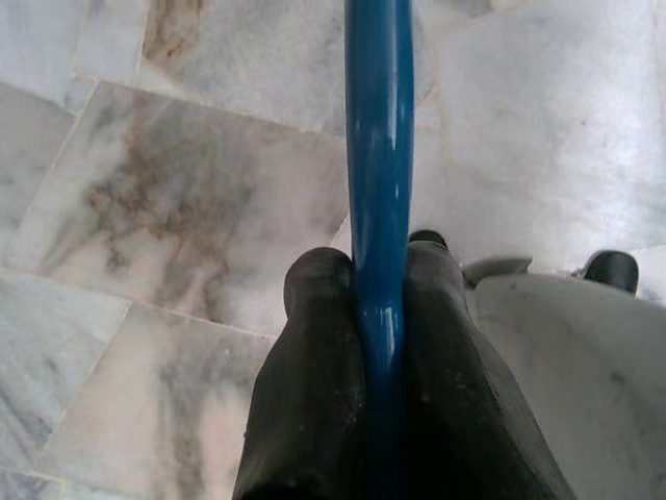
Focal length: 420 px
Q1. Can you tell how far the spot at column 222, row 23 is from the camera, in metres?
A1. The camera is 0.616 m from the spot at column 222, row 23.

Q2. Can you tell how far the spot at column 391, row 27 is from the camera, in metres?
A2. Estimated at 0.067 m.

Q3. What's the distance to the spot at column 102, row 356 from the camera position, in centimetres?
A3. Roughly 68.5 cm.

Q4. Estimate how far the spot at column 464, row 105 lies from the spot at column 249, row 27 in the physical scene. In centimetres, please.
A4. Somewhere around 33.8 cm.

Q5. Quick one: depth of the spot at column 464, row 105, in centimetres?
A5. About 60.1 cm.

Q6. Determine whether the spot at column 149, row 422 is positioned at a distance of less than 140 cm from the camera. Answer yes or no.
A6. Yes.

